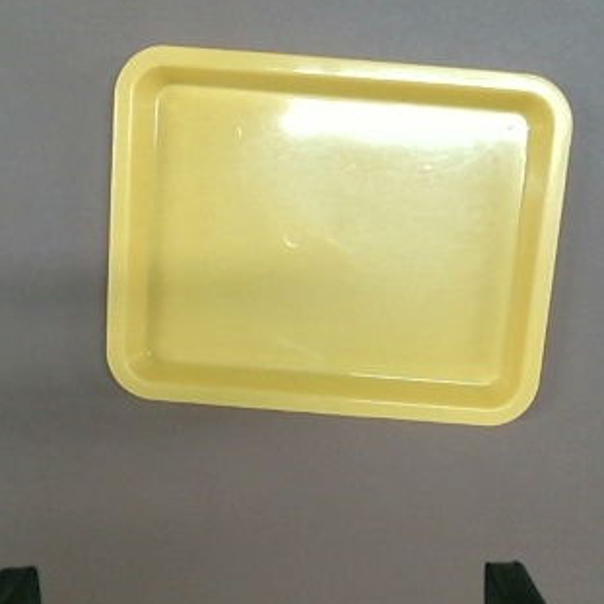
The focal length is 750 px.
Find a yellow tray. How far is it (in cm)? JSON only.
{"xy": [133, 377], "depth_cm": 58.2}
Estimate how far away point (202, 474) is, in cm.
62.1
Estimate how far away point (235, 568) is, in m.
0.63
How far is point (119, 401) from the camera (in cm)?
61.2
